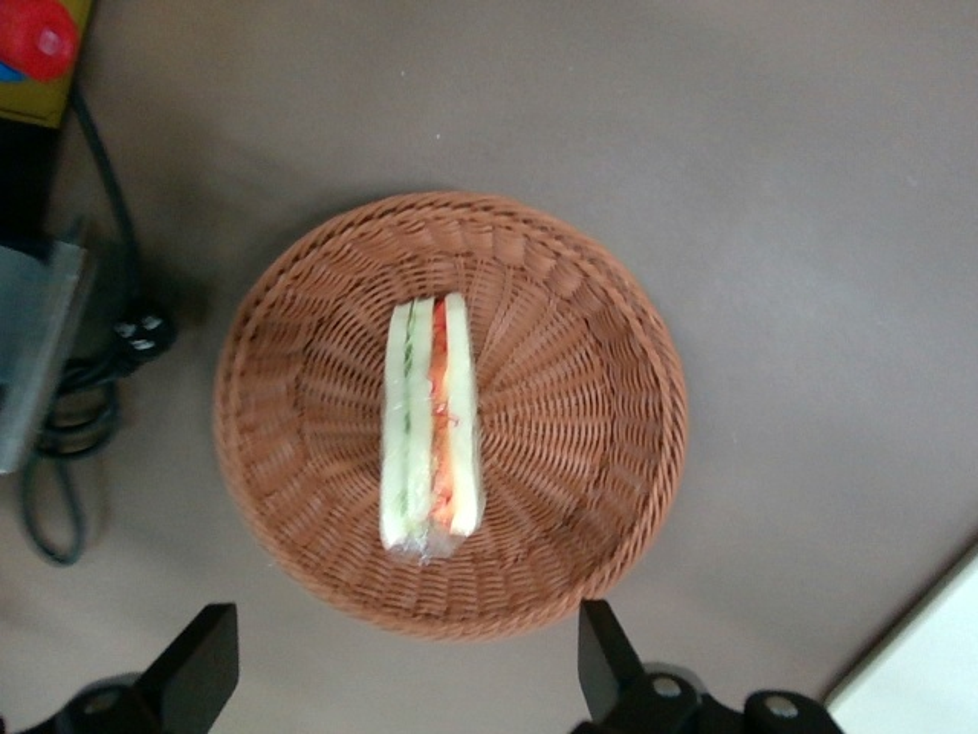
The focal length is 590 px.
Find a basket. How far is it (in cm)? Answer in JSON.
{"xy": [612, 444], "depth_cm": 40.7}
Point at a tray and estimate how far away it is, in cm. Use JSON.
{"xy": [932, 656], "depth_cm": 45.0}
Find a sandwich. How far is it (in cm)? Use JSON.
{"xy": [428, 427], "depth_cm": 32.4}
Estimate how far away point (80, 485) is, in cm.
44.3
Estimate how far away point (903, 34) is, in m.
0.348
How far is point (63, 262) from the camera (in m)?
0.318
